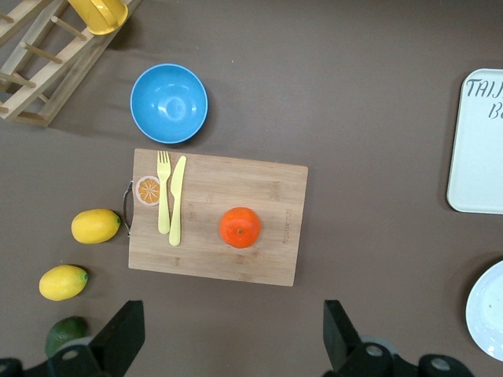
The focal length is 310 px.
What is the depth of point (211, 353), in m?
0.621
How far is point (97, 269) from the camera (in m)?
0.607
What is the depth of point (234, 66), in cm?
56.1
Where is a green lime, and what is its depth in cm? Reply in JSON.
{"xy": [72, 327], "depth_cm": 58.0}
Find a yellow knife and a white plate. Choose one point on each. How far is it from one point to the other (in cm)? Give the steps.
Yellow knife: at (177, 180), depth ≈ 57.2 cm
White plate: at (484, 305), depth ≈ 59.3 cm
Gap across the image ≈ 64.5 cm
Depth gap = 59.3 - 57.2 = 2.1 cm
Straight-line distance = √(gap across the image² + depth gap²) = √(64.5² + 2.1²) = 64.5 cm
